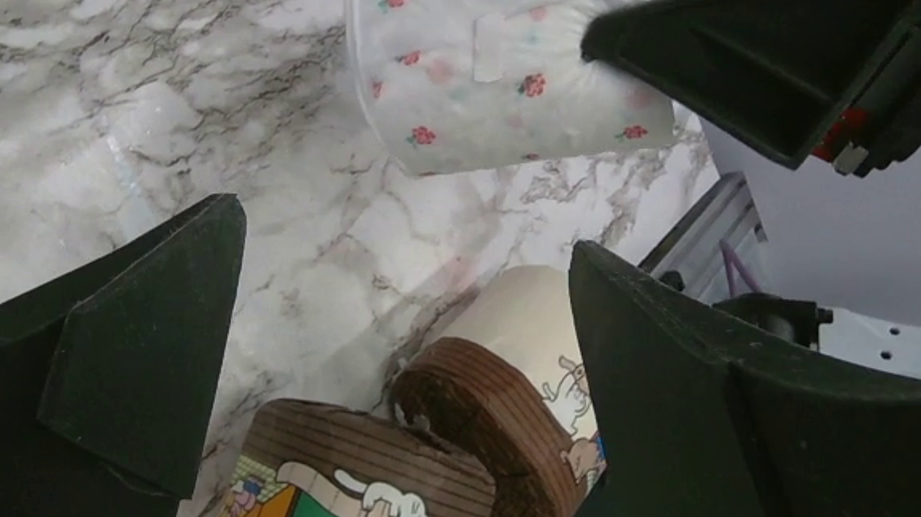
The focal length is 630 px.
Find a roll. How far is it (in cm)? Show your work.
Location: (498, 386)
Edges: (461, 315), (592, 485)
Size in the image = sqrt((592 - 461)^2 + (485 - 315)^2) = 215 px
Physical size ≈ 10.9 cm
Distance from the camera = focal length * physical size / size in the image = 630 * 10.9 / 215 = 31.9 cm
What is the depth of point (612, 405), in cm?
12.2
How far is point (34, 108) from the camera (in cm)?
27.3
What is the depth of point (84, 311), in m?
0.084
